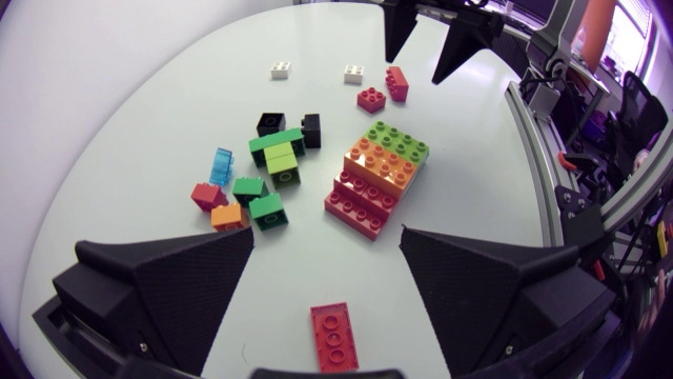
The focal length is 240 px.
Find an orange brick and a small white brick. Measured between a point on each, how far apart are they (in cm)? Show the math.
Orange brick: pixel (376, 164), depth: about 21.2 cm
Small white brick: pixel (353, 72), depth: about 38.1 cm
Gap in the image plane: about 16.3 cm
Depth gap = 38.1 - 21.2 = 16.9 cm
Total distance = sqrt(gap in the image plane^2 + depth gap^2) = sqrt(16.3^2 + 16.9^2) = 23.5 cm
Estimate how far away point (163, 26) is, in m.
0.479
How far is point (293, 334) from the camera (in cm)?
17.4
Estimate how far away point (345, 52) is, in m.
0.473
